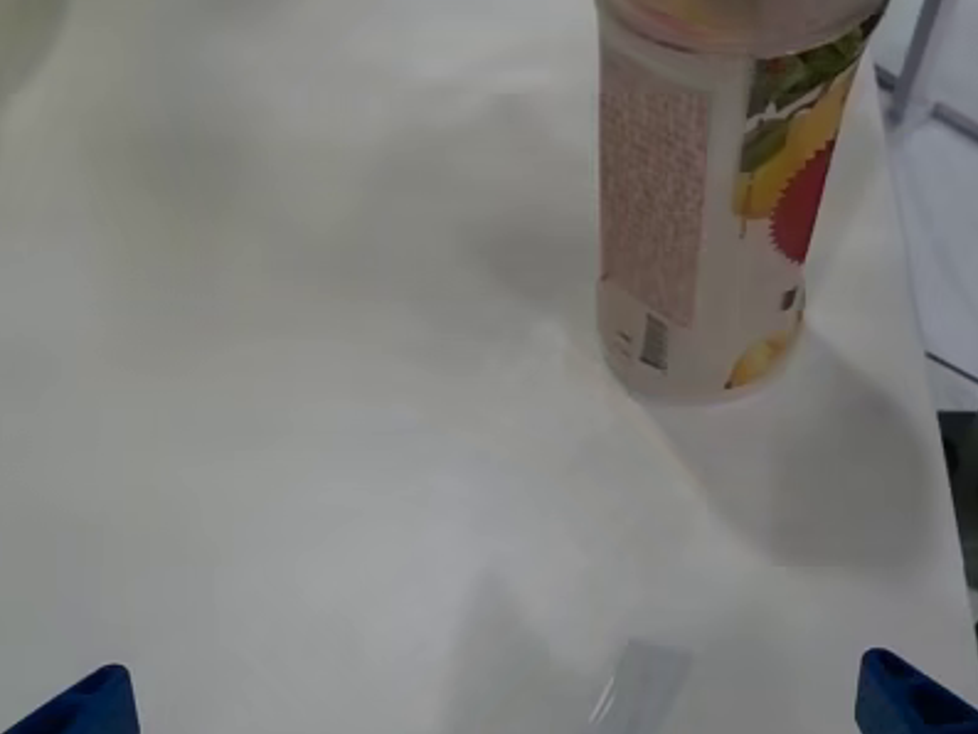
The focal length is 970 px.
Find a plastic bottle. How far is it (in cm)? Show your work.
Location: (732, 89)
Edge pixels: (597, 12), (885, 12)
Span in the image = 885 - 597 = 288 px
Real span ≈ 6.2 cm
Distance from the camera = focal length * real span / span in the image = 970 * 6.2 / 288 = 20.9 cm
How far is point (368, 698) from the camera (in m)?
0.281
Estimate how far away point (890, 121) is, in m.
1.448
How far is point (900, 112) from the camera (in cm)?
141.7
